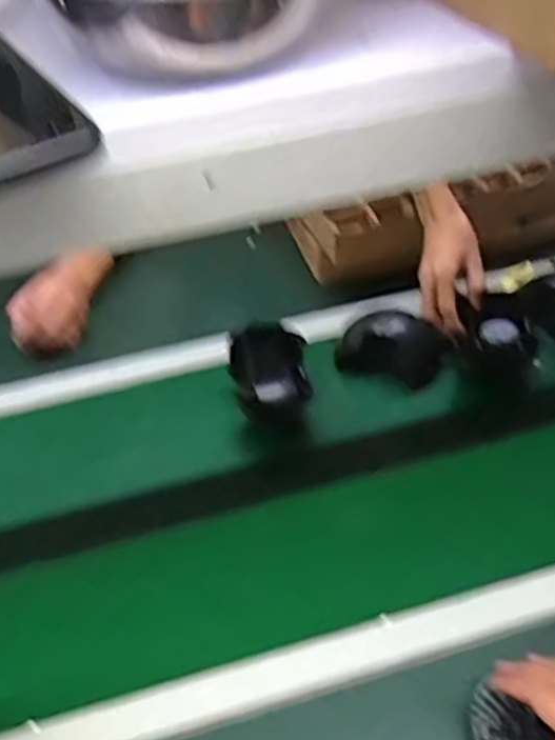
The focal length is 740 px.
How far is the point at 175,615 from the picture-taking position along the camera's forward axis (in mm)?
702

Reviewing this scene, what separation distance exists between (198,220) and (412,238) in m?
0.673

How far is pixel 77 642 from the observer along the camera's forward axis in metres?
0.690

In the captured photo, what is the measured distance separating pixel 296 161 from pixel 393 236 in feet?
2.163

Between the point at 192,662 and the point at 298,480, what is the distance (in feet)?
0.789

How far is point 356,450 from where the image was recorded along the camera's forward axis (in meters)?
0.864

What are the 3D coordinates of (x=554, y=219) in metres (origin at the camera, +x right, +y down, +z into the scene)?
(0.423, -0.227, 1.193)

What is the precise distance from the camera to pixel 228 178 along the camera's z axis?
0.339m

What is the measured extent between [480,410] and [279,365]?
249 mm

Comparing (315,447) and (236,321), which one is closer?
(315,447)

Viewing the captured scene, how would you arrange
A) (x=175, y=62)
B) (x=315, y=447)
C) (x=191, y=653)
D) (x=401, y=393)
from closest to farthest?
1. (x=175, y=62)
2. (x=191, y=653)
3. (x=315, y=447)
4. (x=401, y=393)

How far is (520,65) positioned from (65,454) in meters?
0.877

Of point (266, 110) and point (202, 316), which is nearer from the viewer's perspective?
point (266, 110)

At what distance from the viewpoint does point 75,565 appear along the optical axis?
722 mm

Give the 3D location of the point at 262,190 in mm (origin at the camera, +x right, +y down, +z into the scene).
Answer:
(-7, -80, 345)

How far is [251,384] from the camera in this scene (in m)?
0.877

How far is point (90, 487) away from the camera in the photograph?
3.583 ft

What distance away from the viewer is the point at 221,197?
0.343 metres

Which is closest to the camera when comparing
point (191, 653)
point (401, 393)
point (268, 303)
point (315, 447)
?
point (191, 653)

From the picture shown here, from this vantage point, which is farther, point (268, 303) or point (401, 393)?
point (268, 303)

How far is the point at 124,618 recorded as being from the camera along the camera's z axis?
70.0 cm

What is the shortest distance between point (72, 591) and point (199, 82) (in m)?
0.540

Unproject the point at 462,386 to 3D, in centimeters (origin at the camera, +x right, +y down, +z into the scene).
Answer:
(21.8, 2.2, 88.9)
